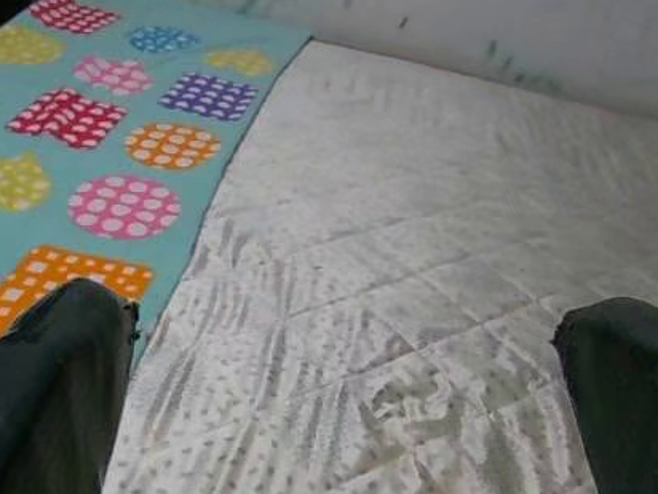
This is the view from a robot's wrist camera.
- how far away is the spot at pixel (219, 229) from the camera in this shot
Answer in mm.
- Roughly 753 millimeters
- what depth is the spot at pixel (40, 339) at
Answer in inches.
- Roughly 2.8 inches
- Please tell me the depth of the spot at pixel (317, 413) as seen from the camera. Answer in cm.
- Roughly 55.8 centimeters
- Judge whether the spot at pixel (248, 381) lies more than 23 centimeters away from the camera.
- Yes
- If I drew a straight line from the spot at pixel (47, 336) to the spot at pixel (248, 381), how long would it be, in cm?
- Roughly 51.4 centimeters
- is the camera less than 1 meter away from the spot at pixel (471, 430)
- Yes
